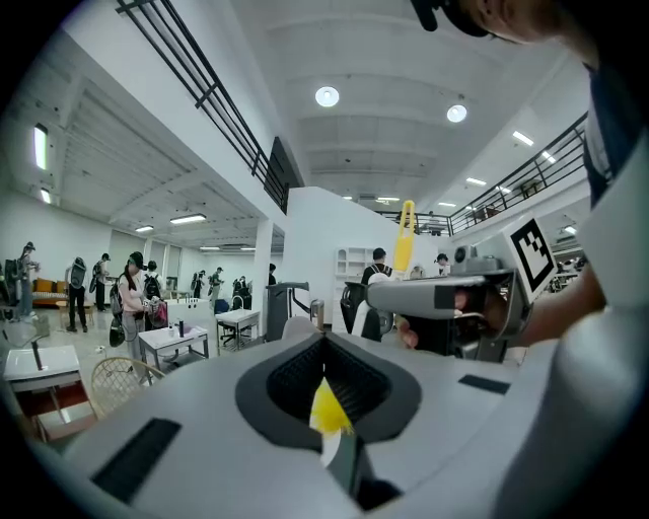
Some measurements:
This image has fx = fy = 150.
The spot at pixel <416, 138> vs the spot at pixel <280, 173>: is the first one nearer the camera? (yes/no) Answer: Yes.
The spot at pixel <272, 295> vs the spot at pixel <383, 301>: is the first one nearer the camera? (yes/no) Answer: No.
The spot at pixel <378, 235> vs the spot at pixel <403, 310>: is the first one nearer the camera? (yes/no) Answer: No.
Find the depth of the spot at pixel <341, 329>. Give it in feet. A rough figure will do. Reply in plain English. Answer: 10 ft from the camera.
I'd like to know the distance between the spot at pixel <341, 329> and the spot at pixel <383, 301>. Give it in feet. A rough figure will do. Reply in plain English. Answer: I'd say 10 ft.
